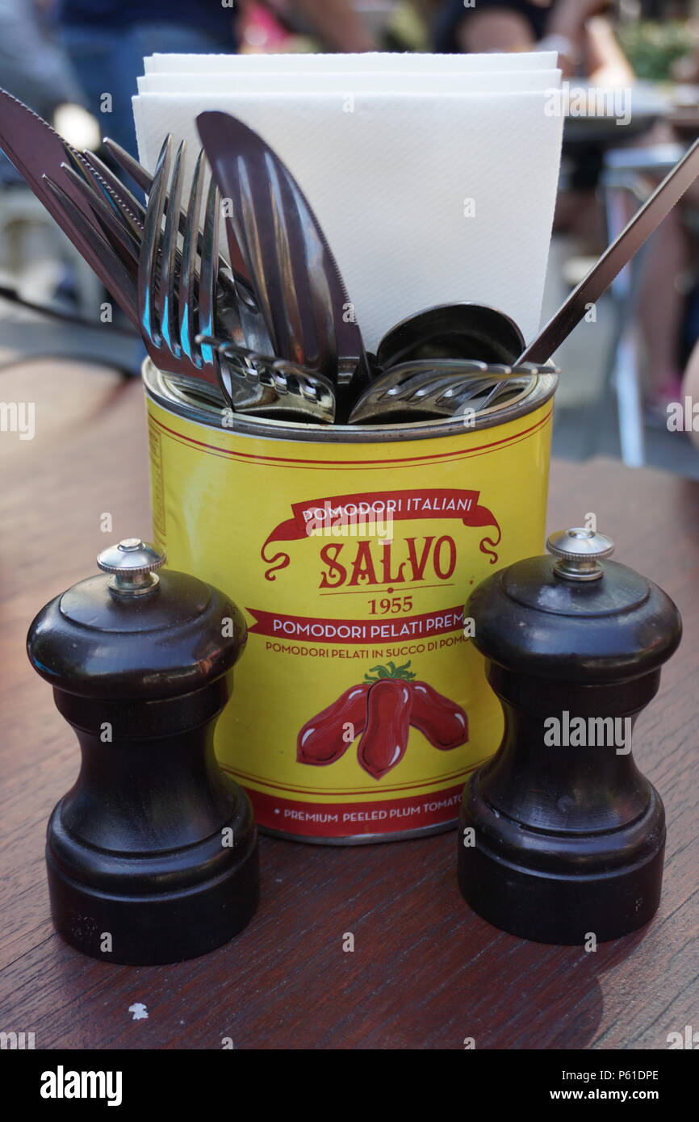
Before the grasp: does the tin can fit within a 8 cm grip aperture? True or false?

false

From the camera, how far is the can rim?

60.8 cm

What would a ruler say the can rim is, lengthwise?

14.2 cm

